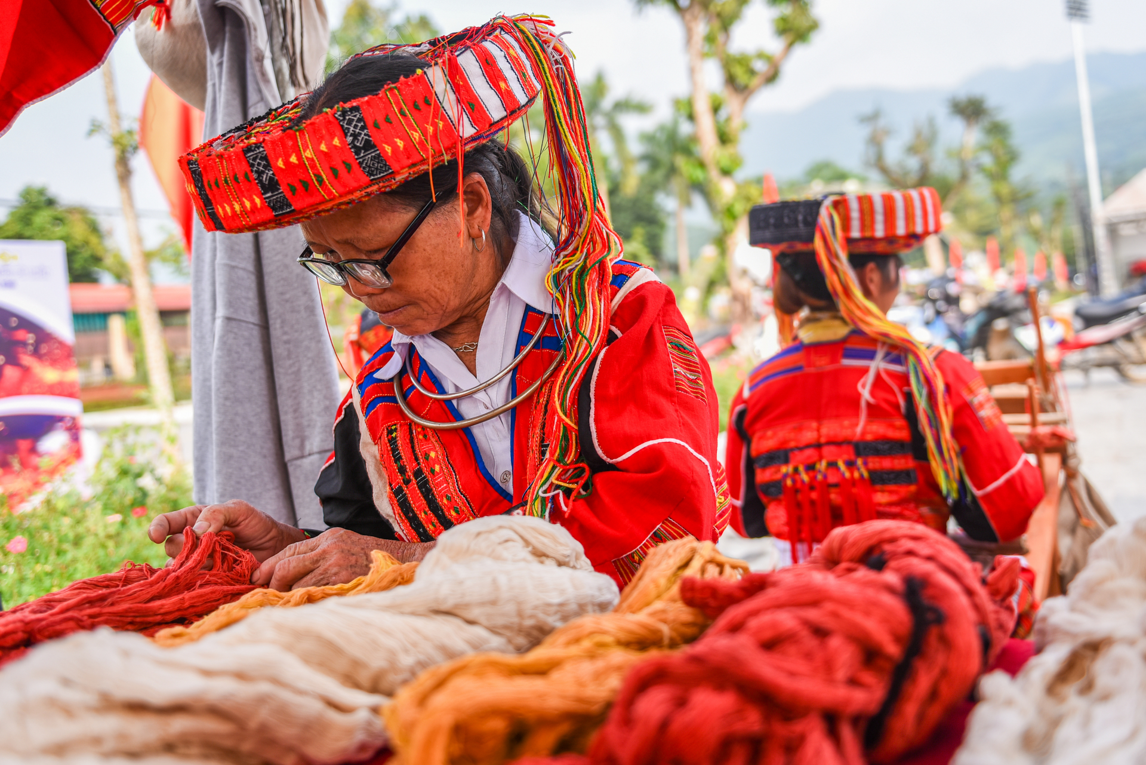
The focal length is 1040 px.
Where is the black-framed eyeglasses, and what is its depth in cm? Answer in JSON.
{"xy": [362, 265], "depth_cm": 93.9}
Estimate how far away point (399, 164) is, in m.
0.856
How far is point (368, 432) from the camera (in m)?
1.051
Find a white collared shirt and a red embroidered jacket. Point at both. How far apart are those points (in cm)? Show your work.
White collared shirt: pixel (489, 347), depth ≈ 100.4 cm
Red embroidered jacket: pixel (615, 439), depth ≈ 89.0 cm
Gap across the image ≈ 14.3 cm
Depth gap = 100.4 - 89.0 = 11.4 cm
Total distance = √(gap across the image² + depth gap²) = √(14.3² + 11.4²) = 18.3 cm
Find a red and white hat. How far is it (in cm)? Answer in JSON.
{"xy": [368, 129], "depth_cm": 84.2}
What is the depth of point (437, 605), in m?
0.626
